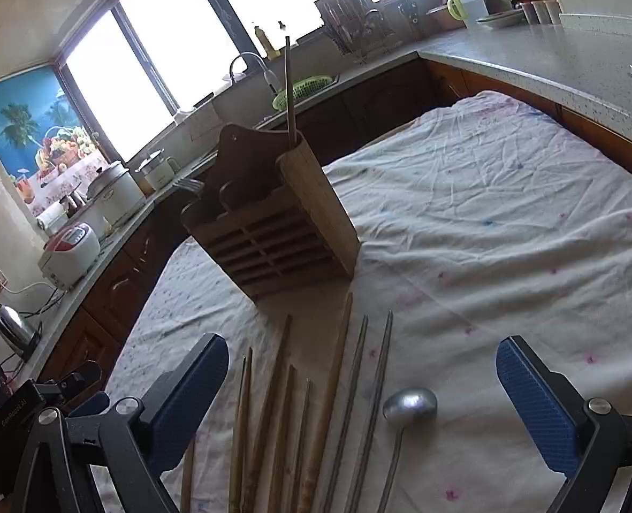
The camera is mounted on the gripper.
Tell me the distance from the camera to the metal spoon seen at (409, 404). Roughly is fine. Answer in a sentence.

The camera's distance to the metal spoon seen at (409, 404) comes out to 180 millimeters.

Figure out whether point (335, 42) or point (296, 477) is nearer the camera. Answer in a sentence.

Looking at point (296, 477) and point (335, 42), what sits nearer the lens is point (296, 477).

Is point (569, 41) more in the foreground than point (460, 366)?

No

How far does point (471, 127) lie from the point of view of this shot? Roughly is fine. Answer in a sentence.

From the viewpoint of this photo, point (471, 127) is 409 millimeters away.

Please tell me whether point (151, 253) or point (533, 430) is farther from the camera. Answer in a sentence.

Of the two, point (151, 253) and point (533, 430), the farther is point (151, 253).

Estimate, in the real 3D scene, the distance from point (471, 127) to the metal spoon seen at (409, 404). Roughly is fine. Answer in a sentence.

Point (471, 127) and the metal spoon seen at (409, 404) are 395 millimeters apart.

